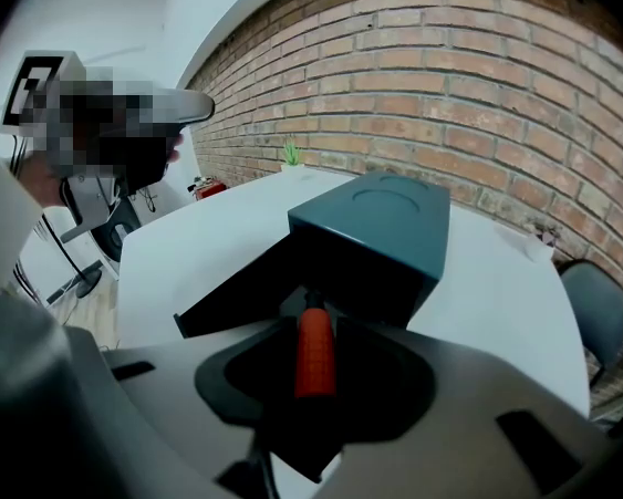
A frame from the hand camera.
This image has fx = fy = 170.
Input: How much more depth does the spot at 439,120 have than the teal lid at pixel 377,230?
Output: 11.0 cm
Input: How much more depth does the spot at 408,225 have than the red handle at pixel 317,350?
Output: 5.2 cm
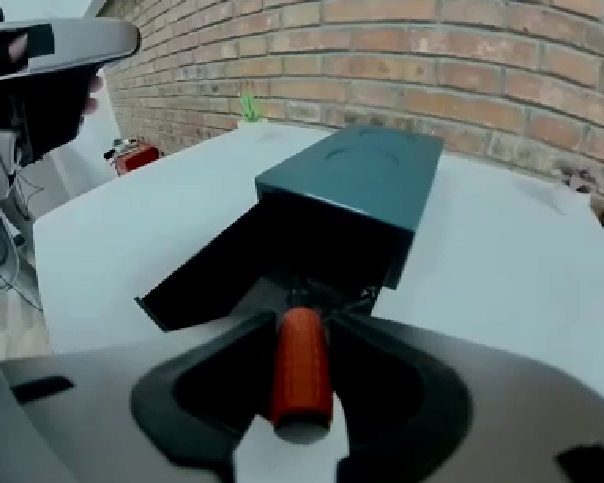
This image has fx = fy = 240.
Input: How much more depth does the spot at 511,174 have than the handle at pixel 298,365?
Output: 24.8 cm
